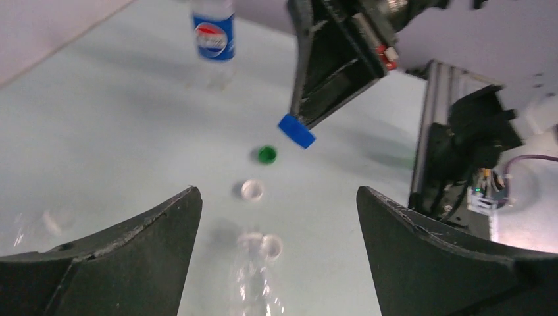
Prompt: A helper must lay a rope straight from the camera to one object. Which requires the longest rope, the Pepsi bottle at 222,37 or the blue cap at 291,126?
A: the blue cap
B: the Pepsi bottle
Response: B: the Pepsi bottle

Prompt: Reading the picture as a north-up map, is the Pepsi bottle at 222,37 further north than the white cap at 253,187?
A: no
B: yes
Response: B: yes

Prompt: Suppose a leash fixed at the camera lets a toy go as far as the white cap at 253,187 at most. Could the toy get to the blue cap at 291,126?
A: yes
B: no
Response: A: yes

